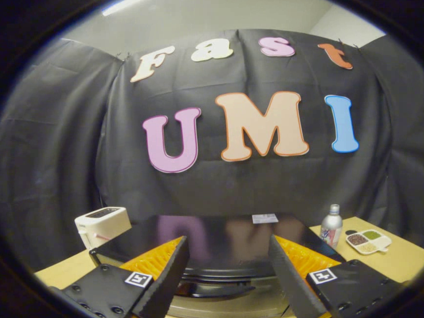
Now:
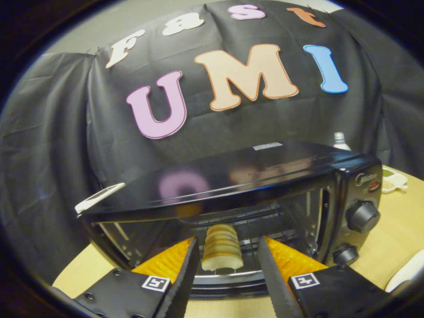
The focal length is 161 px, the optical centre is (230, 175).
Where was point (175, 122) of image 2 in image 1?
[185, 161]
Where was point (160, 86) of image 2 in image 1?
[177, 120]
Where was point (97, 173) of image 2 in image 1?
[100, 186]
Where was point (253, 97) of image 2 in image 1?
[263, 152]
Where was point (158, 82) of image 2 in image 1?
[176, 115]
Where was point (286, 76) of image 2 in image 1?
[300, 132]
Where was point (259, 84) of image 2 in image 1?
[272, 139]
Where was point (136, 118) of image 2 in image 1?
[148, 146]
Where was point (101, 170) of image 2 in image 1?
[105, 185]
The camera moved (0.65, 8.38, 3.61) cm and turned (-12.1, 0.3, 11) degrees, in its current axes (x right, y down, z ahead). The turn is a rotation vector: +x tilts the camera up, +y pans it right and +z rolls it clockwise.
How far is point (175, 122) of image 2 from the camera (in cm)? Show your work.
In image 1: (185, 161)
Lens distortion: too large to triangulate
Depth by eye: about 59.5 cm
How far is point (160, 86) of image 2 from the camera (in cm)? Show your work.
In image 1: (177, 120)
Lens distortion: too large to triangulate
Depth by eye: about 54.0 cm
